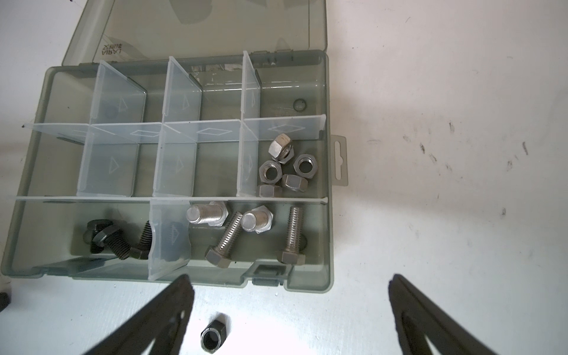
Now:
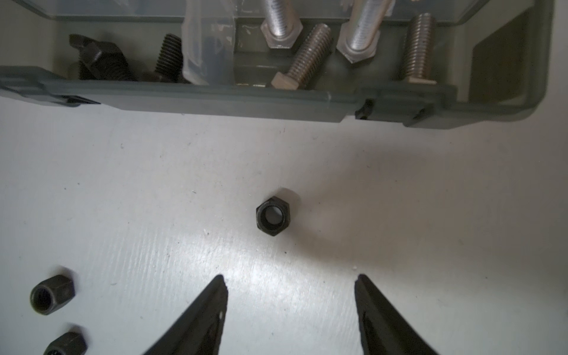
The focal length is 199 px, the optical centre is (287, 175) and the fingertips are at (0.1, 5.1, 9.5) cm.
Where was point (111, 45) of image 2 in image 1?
[112, 226]
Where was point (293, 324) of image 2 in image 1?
out of view
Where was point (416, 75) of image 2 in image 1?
[289, 248]
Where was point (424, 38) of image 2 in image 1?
[294, 224]
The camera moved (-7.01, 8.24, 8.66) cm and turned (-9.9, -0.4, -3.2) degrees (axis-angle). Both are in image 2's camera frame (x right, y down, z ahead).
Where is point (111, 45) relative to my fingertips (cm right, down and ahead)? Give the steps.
Same point in image 1: (112, 226)
Lens distortion: small, but non-square pixels can throw off triangulation
Estimated depth ≈ 13.0 cm
Right of the camera ≈ -11.6 cm
Down from the camera ≈ -8.0 cm
Offset = (right, down, depth) − fingertips = (-11.6, -8.0, 13.0) − (0.1, 5.1, 9.5) = (-11.7, -13.1, 3.5) cm
Is that point where the fingertips would close? no
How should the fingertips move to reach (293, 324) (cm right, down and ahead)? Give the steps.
Same point in image 1: out of view, so can't triangulate
Estimated depth ≈ 13.5 cm
Right of the camera ≈ 0.4 cm
Down from the camera ≈ 9.4 cm
Offset = (right, down, depth) − fingertips = (0.4, 9.4, 13.5) − (0.1, 5.1, 9.5) = (0.3, 4.3, 4.0) cm
Is that point where the fingertips would close? no
